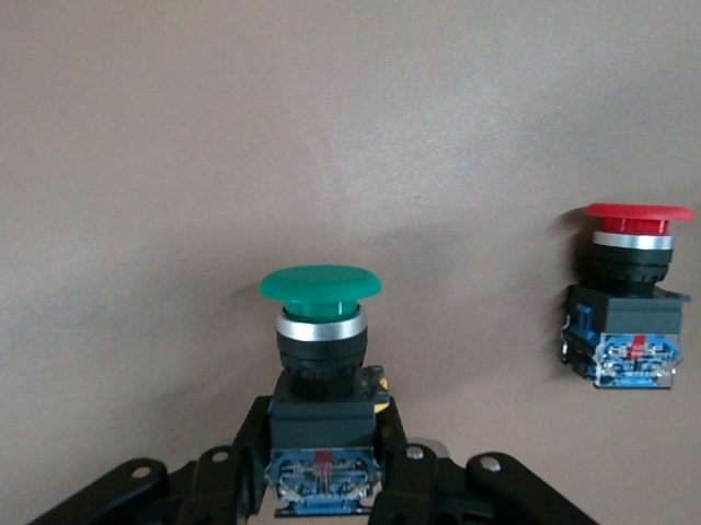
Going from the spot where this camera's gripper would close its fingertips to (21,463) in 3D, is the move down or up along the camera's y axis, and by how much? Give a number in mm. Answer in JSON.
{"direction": "down", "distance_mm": 31}

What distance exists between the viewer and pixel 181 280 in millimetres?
187

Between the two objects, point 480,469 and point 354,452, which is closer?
point 480,469

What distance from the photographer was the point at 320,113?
182 mm

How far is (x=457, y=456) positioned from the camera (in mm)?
201

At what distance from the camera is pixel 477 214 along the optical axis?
0.620 feet

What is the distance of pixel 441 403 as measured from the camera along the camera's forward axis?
0.196 meters

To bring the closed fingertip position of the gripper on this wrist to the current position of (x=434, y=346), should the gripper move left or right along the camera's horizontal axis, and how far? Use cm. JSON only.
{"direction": "right", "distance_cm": 4.8}

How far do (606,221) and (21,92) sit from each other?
0.249m

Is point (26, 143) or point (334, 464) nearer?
point (334, 464)

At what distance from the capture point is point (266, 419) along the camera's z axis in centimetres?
14.2

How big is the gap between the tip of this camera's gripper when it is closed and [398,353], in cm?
4.7

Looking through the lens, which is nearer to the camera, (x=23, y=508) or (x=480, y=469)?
(x=480, y=469)

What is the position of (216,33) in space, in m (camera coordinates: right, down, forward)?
(-0.057, -0.097, 0.176)

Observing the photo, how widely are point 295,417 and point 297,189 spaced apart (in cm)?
9.8

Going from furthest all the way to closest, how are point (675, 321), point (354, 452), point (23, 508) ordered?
point (23, 508) > point (675, 321) > point (354, 452)

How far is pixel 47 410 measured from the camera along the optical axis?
19.0cm

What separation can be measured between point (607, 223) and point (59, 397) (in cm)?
25.0

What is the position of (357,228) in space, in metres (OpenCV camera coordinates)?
(0.002, -0.016, 0.188)

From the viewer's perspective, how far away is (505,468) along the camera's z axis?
0.347ft

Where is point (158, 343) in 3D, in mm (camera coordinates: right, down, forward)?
(-87, 36, 189)

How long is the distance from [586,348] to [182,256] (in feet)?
0.584

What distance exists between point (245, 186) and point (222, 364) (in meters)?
0.081

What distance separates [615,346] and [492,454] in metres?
0.092

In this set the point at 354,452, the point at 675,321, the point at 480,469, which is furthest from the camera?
the point at 675,321

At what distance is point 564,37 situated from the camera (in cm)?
18.1

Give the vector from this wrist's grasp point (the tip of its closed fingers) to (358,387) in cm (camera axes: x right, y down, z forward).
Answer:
(1.3, -2.1, -3.0)
